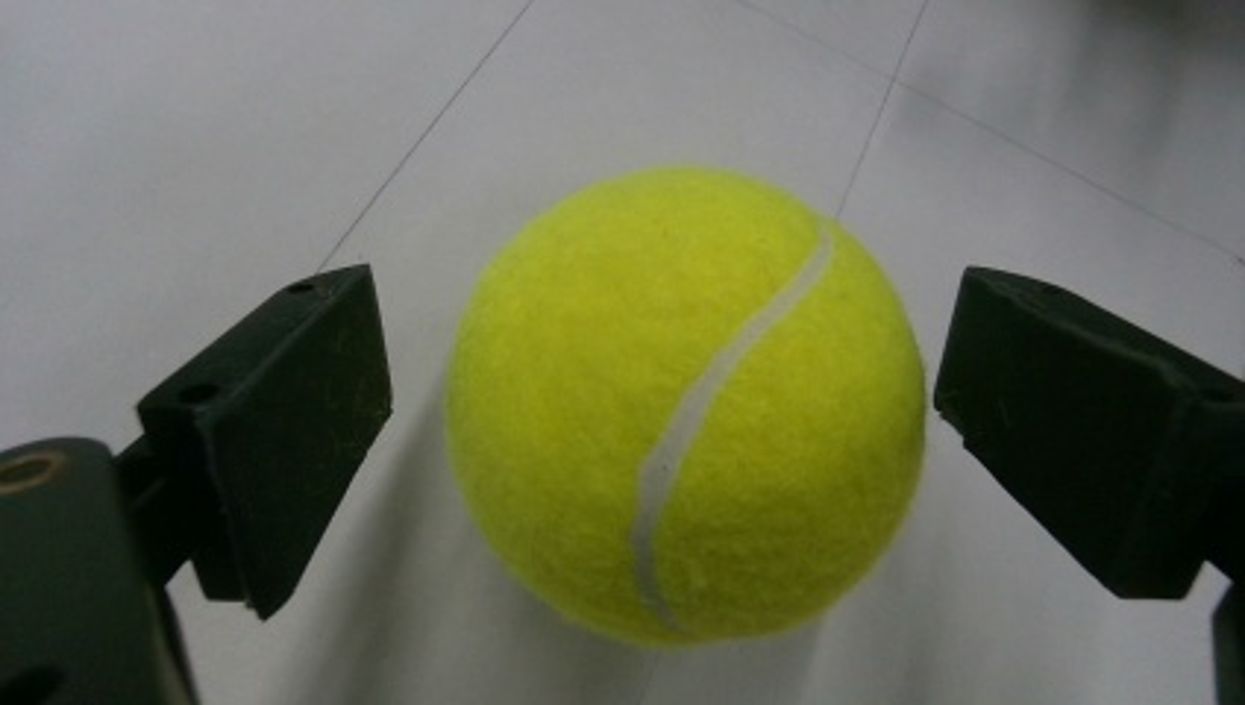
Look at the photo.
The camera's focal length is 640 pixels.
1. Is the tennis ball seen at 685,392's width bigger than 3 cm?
yes
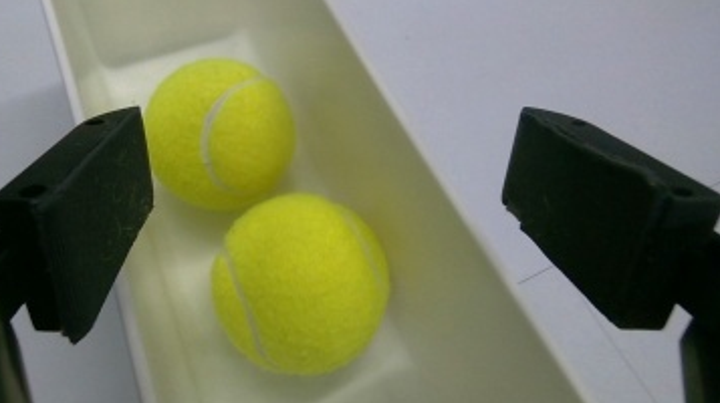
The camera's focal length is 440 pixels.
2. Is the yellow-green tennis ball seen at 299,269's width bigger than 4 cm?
yes
